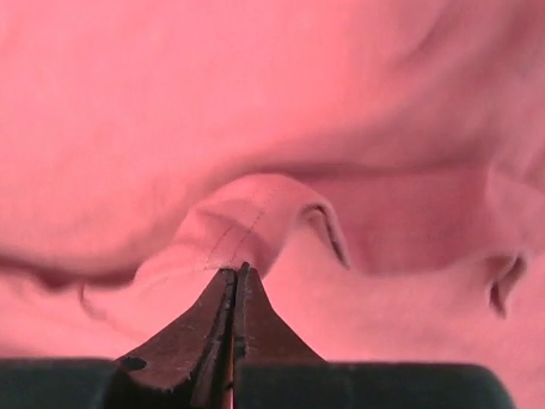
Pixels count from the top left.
For the spot at pixel x=329, y=154 and the spot at pixel x=378, y=395, whose distance to the camera is larger? spot at pixel x=329, y=154
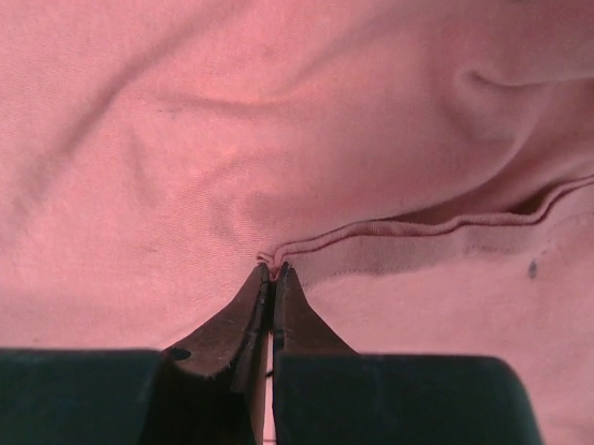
For the spot at pixel x=552, y=177 and the spot at pixel x=339, y=57, whose distance to the camera is larger? spot at pixel x=552, y=177
